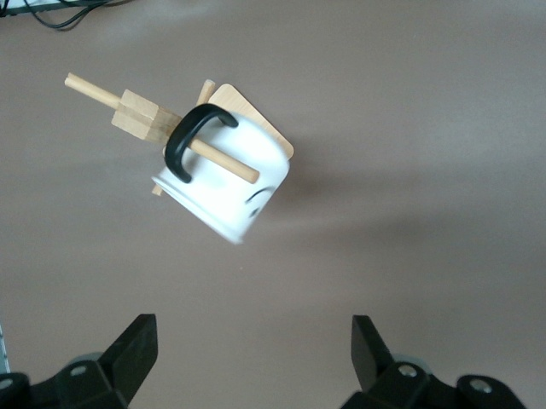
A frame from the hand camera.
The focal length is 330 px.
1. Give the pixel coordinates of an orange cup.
I don't see the orange cup anywhere in the frame.
2. Give me the range from the camera to the surface at 119,135. Answer in metres.
Approximately 0.561 meters
